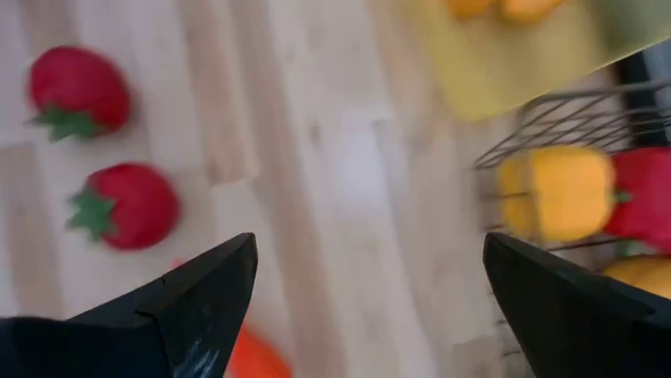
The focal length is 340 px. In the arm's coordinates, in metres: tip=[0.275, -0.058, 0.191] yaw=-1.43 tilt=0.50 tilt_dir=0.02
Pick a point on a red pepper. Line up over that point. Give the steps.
Red pepper: pixel (645, 194)
Spot straight below the gripper: (338, 243)
Offset right in the picture ≈ 0.229 m
Offset up in the picture ≈ 0.036 m
Picture right, in the arm's axes = (cos(yaw), sin(yaw)) = (cos(-1.43), sin(-1.43)) = (0.140, -0.990)
Picture up, in the arm's axes = (-sin(yaw), cos(yaw)) = (0.990, 0.140)
Move = offset right × picture right + offset up × picture up = 0.229 × (0.140, -0.990) + 0.036 × (0.990, 0.140) = (0.068, -0.222) m
New position = tip + move = (0.275, -0.058) + (0.068, -0.222) = (0.343, -0.280) m
Distance to move = √(0.068² + (-0.222)²) = 0.232 m
Lined up to begin with (within 0.02 m)? 0.232 ≥ 0.02, so no
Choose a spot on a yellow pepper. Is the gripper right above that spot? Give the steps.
Yellow pepper: pixel (558, 189)
Spot straight below the gripper: (338, 243)
Offset right in the picture ≈ 0.158 m
Offset up in the picture ≈ 0.039 m
Picture right, in the arm's axes = (cos(yaw), sin(yaw)) = (cos(-1.43), sin(-1.43)) = (0.140, -0.990)
Picture up, in the arm's axes = (-sin(yaw), cos(yaw)) = (0.990, 0.140)
Move = offset right × picture right + offset up × picture up = 0.158 × (0.140, -0.990) + 0.039 × (0.990, 0.140) = (0.061, -0.151) m
New position = tip + move = (0.275, -0.058) + (0.061, -0.151) = (0.336, -0.209) m
Distance to move = √(0.061² + (-0.151)²) = 0.163 m
Lined up (within 0.02 m)? 0.163 ≥ 0.02, so no
